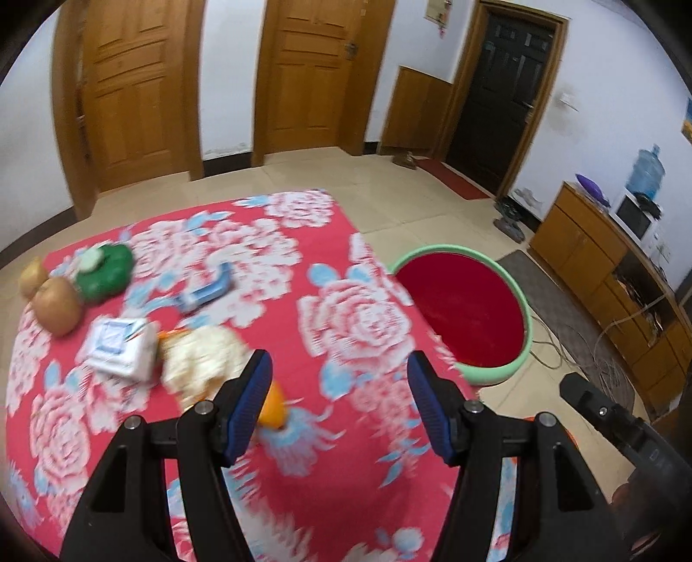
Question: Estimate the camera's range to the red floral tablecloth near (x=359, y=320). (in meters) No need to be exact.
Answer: It's 0.27 meters away.

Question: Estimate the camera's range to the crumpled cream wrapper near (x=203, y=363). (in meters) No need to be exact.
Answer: It's 0.15 meters away.

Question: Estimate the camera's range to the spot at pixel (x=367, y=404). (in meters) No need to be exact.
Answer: It's 0.21 meters away.

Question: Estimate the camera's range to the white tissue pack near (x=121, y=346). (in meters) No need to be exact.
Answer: It's 0.16 meters away.

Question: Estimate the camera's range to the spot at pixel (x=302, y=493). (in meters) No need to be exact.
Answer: It's 0.15 meters away.

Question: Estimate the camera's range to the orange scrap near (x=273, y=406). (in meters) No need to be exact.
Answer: It's 0.17 meters away.

